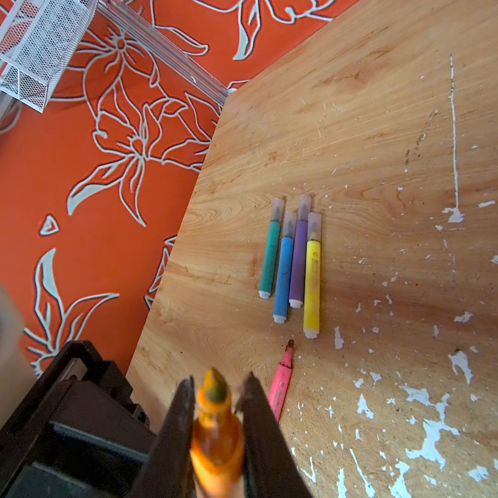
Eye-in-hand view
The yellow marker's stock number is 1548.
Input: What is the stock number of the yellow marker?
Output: The yellow marker's stock number is 1548.
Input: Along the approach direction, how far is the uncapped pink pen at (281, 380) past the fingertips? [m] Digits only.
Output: 0.143
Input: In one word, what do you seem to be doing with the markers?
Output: Sorting
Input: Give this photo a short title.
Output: Markers on a worn wooden table
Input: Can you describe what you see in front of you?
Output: An orange marker is held at my gripper above a scuffed wooden surface where four capped markers lie together and a pink one lies uncapped, beside an orange cloth with a floral pattern and a white mesh container.
